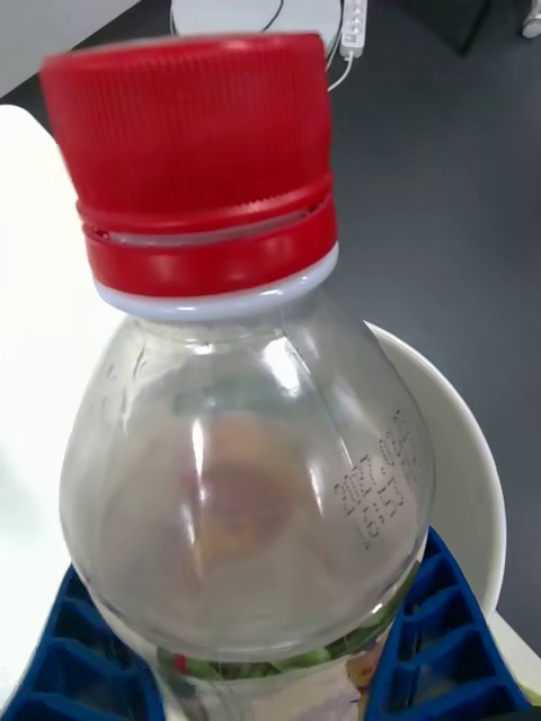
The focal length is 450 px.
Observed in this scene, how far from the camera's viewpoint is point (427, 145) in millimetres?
1384

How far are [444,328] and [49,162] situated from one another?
3.432 feet

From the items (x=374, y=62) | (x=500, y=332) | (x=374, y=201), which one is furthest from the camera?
(x=374, y=62)

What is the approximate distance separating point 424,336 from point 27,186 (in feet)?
3.347

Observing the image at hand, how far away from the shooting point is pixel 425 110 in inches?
55.82

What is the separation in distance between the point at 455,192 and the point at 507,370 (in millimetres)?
566

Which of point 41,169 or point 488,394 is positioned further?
point 488,394

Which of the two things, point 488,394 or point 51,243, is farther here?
point 488,394

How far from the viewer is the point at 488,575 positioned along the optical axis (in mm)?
193

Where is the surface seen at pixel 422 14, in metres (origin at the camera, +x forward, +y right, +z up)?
(1.521, 0.542, 1.217)

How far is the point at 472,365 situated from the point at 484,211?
490 mm

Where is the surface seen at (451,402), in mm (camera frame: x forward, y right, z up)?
(229, 96, -20)

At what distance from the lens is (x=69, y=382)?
46.3 cm

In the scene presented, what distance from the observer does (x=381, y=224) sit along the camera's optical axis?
131.5cm

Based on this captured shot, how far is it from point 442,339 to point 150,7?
1509 mm

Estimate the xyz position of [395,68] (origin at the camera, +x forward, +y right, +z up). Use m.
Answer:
(1.462, 0.431, 0.990)

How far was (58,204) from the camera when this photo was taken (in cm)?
51.2

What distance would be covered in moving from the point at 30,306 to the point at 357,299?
940 millimetres

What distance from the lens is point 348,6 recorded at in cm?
147.8

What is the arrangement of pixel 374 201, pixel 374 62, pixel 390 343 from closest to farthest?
pixel 390 343 → pixel 374 201 → pixel 374 62

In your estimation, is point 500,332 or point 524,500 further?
point 500,332

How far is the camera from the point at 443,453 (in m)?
0.243

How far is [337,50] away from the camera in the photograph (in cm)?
148.1
